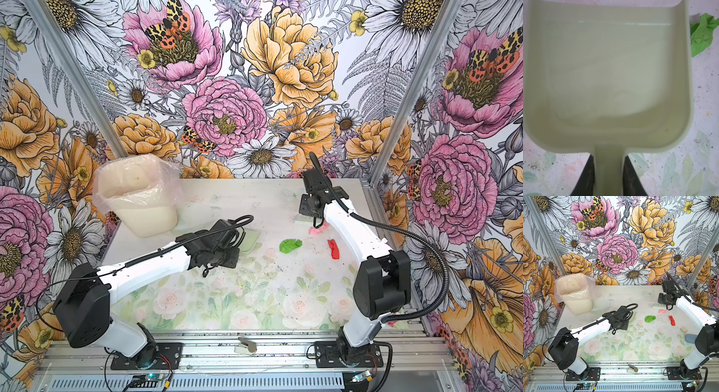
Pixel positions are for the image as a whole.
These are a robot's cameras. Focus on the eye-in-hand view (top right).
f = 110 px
### How far off is pixel (573, 162) from whoever took this picture (centimetres)? Number only.
17.4

### How far off is pixel (718, 48) from whoever took this picture (centimetres)? Number only.
23.7

### How far off is pixel (690, 182) from whoever took this picture (centimetres)? Number only.
22.5

### How far off is pixel (676, 179) from whoever took this picture (centimetres)? Number only.
21.8

### How far off is pixel (676, 172) from whoever took this picture (centimetres)? Number only.
21.7

### How far off is pixel (535, 158) from whoever took this picture (centimetres)? Number only.
16.0

### How far into the scene is pixel (703, 114), counting from the camera (centimetres)? Number only.
22.9

